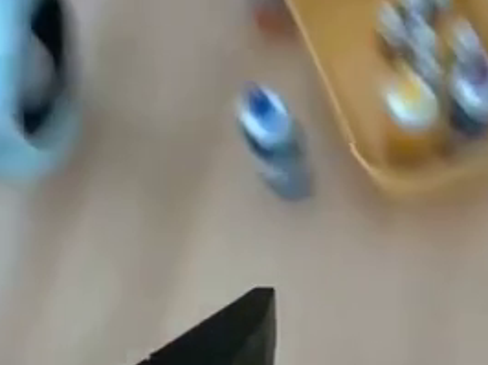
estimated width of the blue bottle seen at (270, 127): 3.4 centimeters
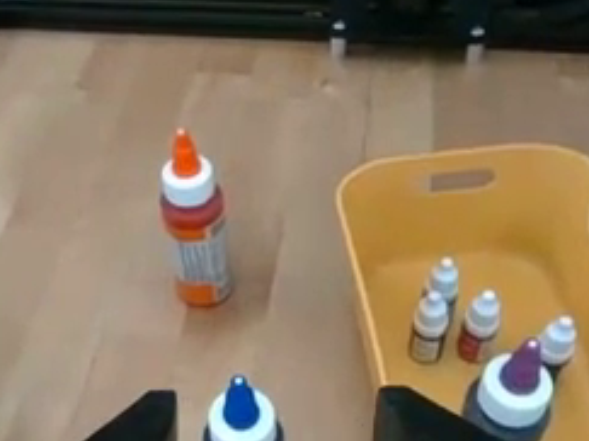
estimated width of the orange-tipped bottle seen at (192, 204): 3.3 centimeters
